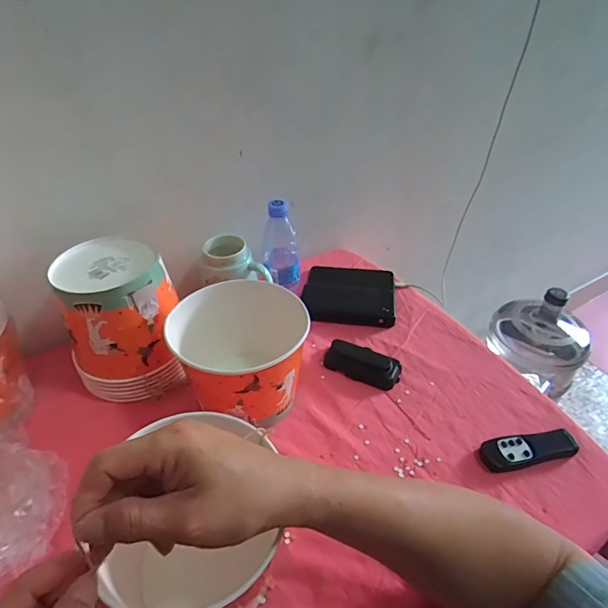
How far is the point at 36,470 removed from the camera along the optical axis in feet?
1.57

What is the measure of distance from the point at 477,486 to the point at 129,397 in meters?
0.46

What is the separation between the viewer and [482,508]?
0.36m

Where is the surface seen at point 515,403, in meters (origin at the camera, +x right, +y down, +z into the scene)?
(0.287, 0.135, 0.578)

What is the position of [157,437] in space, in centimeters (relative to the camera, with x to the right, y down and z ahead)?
(-9.3, 8.4, 26.8)

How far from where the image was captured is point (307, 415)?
22.12 inches

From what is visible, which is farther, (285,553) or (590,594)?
(285,553)

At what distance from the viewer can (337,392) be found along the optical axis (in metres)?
0.59

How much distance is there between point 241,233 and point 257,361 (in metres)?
0.21

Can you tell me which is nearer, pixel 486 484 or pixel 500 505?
pixel 500 505

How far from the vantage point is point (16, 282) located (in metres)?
0.54

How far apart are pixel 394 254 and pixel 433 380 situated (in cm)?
45.4

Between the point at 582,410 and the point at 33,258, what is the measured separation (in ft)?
6.01

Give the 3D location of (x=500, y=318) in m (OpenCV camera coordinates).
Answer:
(0.620, 0.044, 1.340)

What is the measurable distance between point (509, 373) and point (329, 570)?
37.5 centimetres

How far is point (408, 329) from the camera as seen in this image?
27.19 inches

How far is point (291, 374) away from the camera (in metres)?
0.52

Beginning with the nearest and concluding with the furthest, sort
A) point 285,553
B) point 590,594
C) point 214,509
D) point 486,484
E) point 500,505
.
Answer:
point 214,509 → point 590,594 → point 500,505 → point 285,553 → point 486,484

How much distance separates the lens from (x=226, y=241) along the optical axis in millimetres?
676

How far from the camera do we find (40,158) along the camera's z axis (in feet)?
1.69

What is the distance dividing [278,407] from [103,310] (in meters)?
0.24

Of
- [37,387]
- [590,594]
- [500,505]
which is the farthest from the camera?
[37,387]
